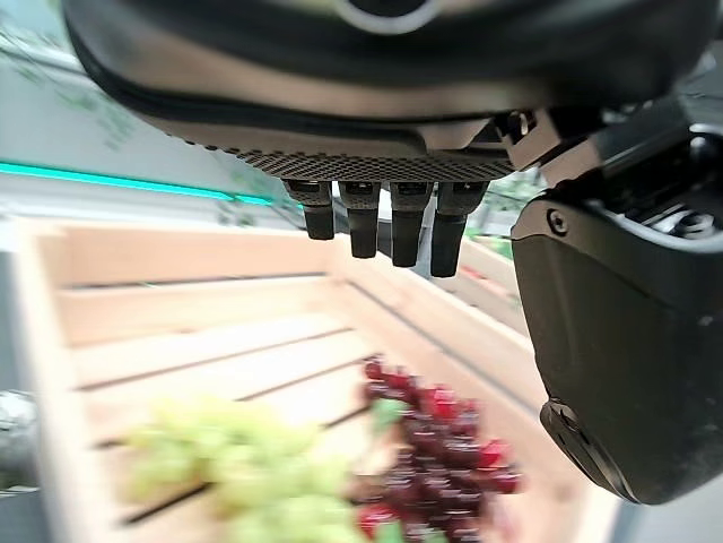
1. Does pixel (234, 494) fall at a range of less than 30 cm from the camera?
Yes.
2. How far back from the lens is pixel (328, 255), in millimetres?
498 mm.
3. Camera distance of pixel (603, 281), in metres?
0.063 m.
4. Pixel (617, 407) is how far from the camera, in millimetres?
74 mm.
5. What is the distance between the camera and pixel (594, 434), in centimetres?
8.5 cm.
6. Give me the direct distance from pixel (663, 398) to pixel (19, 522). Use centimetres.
29.1 cm.
